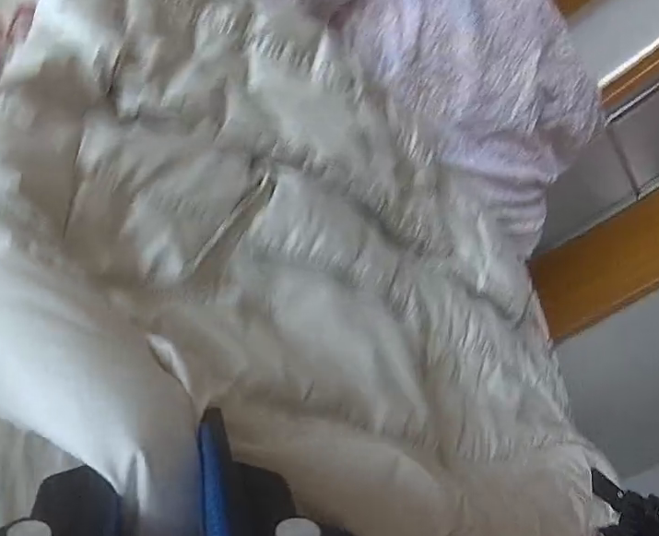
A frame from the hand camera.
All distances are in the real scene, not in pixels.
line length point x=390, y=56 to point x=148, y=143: 48.2 centimetres
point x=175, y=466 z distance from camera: 9.8 centimetres
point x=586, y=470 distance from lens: 47.0 centimetres
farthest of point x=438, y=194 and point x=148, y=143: point x=438, y=194
